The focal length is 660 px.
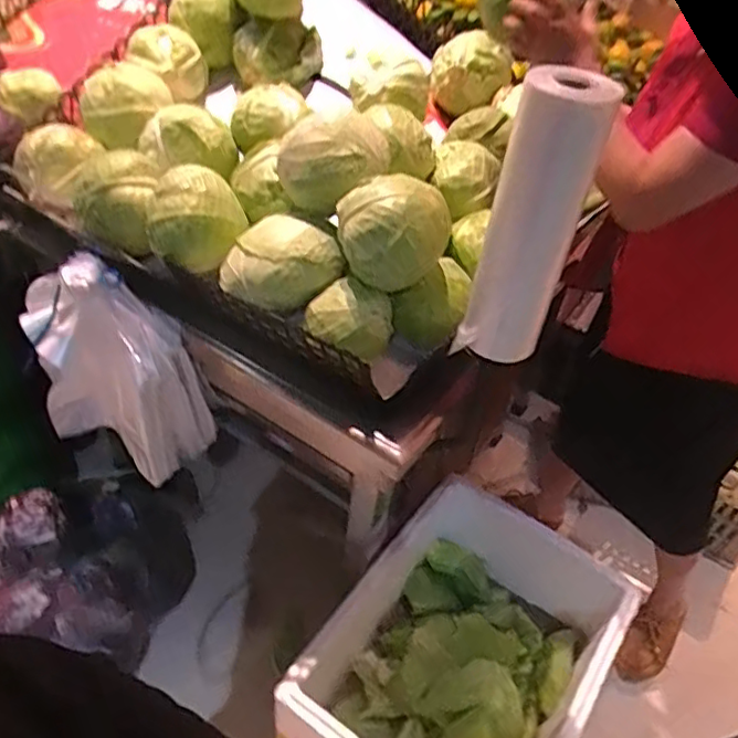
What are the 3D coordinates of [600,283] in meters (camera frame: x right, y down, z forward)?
(0.478, -0.177, 1.355)

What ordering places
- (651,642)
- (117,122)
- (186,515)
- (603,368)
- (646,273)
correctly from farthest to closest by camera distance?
(186,515) → (651,642) → (603,368) → (117,122) → (646,273)

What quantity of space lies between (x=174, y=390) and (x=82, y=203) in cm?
33.2

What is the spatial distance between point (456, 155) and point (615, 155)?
0.986 feet

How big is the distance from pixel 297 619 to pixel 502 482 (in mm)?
727

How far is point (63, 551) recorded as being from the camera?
4.231 ft

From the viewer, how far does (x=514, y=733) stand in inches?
48.53

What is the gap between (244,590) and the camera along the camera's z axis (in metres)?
1.55

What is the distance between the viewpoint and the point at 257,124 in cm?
104.5

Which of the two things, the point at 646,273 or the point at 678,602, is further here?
the point at 678,602

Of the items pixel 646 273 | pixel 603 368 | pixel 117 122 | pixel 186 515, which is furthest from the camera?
pixel 186 515

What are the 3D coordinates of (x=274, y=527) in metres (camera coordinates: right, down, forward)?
(-0.230, 0.387, 1.600)

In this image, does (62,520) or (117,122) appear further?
(62,520)

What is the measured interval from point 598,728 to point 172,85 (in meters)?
1.53

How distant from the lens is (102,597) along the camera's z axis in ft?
4.07

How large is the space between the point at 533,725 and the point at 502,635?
0.589ft

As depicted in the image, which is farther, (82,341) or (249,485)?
(249,485)

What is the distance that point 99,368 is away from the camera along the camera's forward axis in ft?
3.74

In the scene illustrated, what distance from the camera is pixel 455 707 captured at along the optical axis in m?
1.22

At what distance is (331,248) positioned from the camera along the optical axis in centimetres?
91.7

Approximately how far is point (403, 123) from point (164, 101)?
1.381 feet

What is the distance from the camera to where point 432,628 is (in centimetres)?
139.9

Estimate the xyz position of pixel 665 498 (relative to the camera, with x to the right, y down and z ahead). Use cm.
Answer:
(59.1, 25.9, 130.8)
